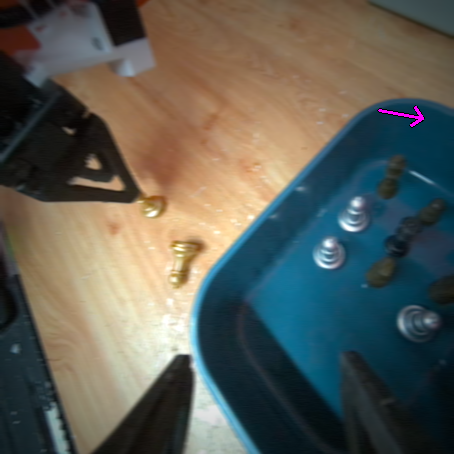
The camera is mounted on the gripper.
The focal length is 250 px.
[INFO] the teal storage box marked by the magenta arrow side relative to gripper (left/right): right
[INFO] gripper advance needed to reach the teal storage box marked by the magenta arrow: 154 mm
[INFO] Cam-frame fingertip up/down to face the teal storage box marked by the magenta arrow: up
